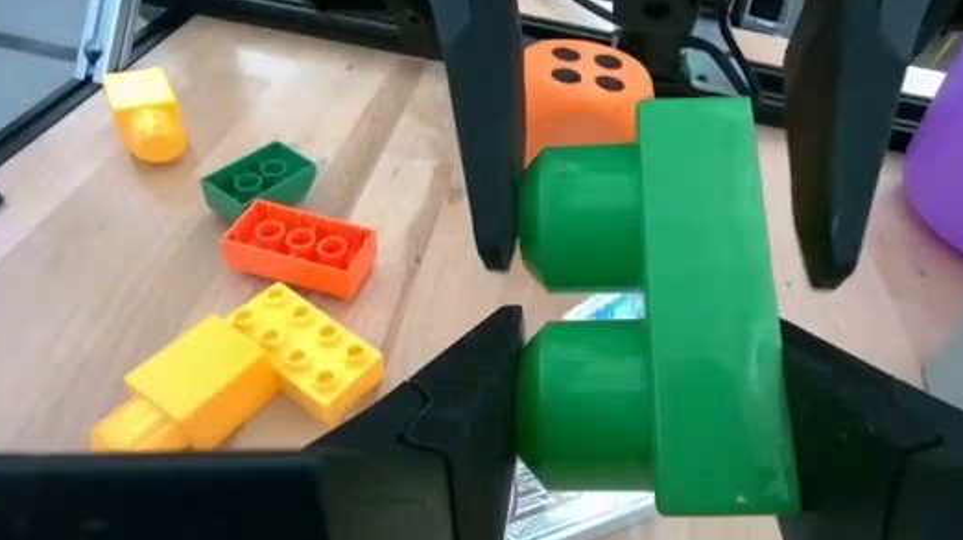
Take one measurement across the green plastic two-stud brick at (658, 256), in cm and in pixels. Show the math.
Physical size ≈ 6.1 cm
Edges: (658, 100), (658, 509)
Size in pixels = 509 - 100 = 409 px
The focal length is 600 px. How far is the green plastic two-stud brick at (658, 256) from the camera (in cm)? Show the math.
Depth = focal length · physical size / size in pixels = 600 · 6.1 / 409 = 8.9 cm
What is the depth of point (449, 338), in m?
0.288
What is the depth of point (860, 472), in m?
0.065
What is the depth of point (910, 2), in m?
0.097
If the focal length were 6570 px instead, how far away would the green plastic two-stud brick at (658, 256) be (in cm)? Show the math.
Depth = focal length · physical size / size in pixels = 6570 · 6.1 / 409 = 98.0 cm
